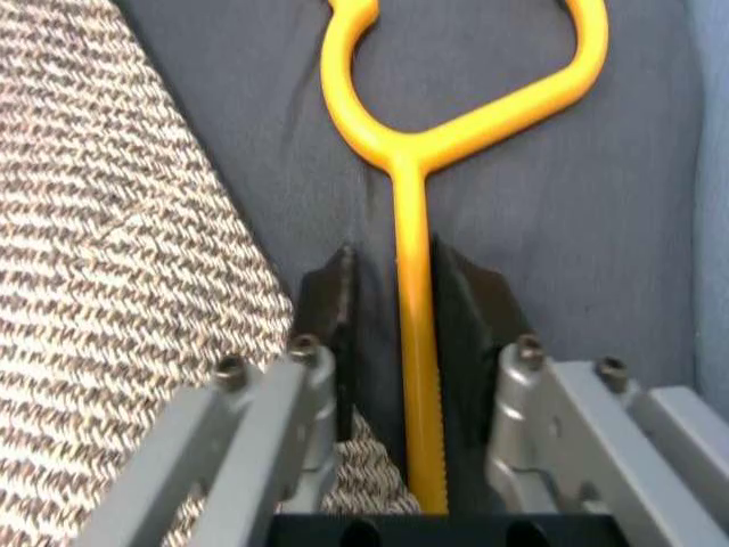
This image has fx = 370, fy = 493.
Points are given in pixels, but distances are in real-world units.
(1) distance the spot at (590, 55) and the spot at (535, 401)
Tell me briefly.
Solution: About 4.9 inches apart.
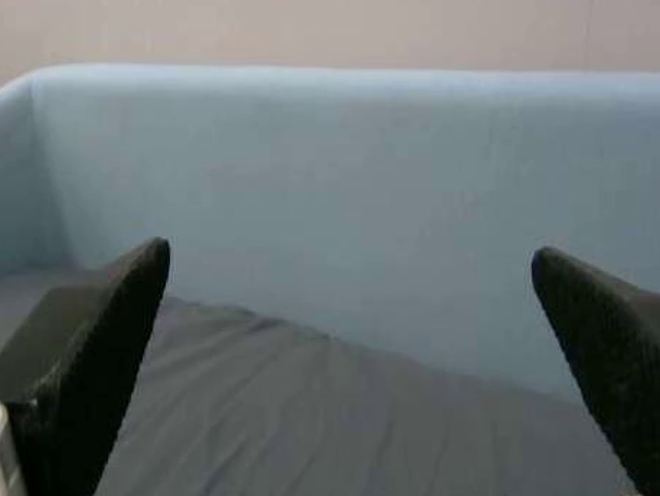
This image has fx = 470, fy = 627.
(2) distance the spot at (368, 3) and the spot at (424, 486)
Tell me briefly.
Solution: About 27.2 inches apart.
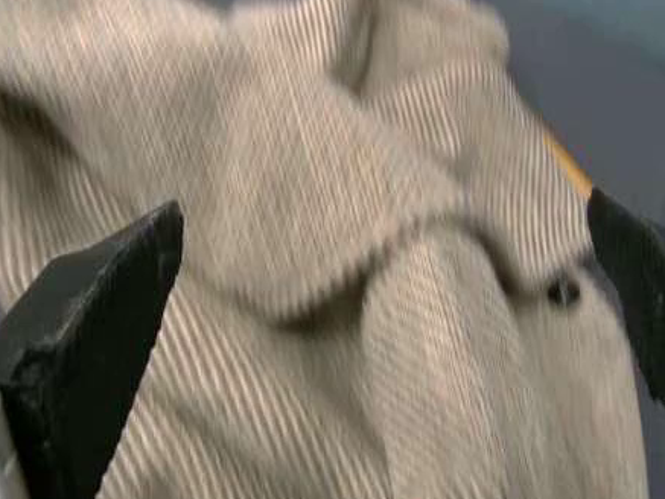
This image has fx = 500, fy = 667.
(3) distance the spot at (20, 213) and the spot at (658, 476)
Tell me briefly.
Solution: About 14.0 inches apart.
